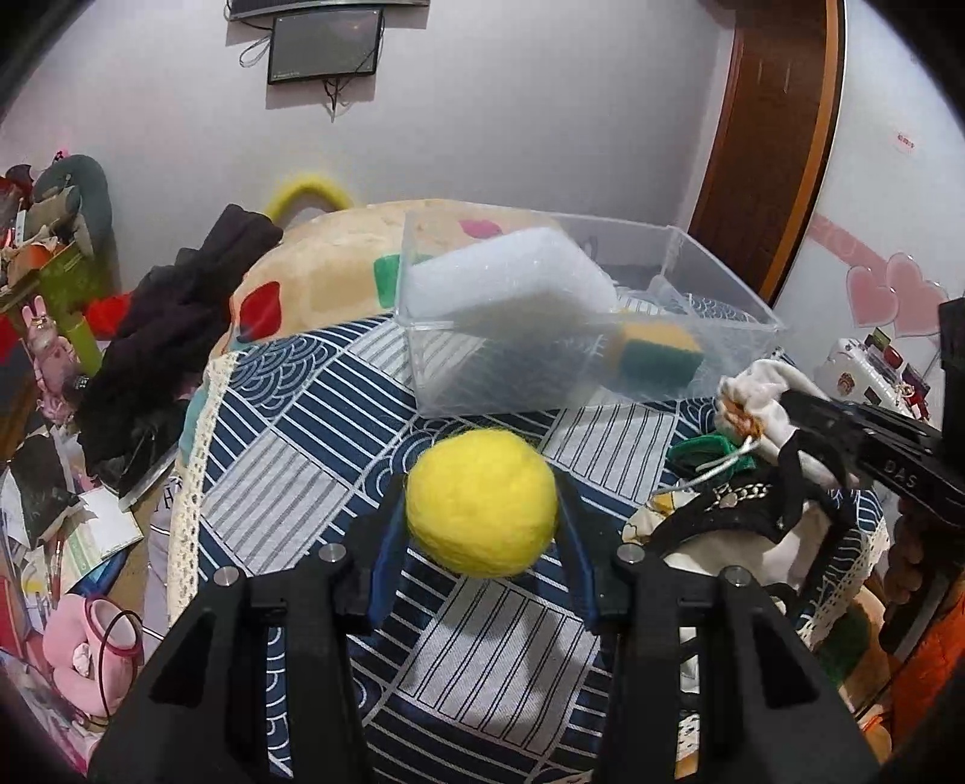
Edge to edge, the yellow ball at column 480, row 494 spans 0.043 meters.
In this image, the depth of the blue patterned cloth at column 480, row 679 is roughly 0.124 meters.
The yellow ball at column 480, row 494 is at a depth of 0.097 meters.
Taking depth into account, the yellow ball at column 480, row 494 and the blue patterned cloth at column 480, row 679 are 0.100 meters apart.
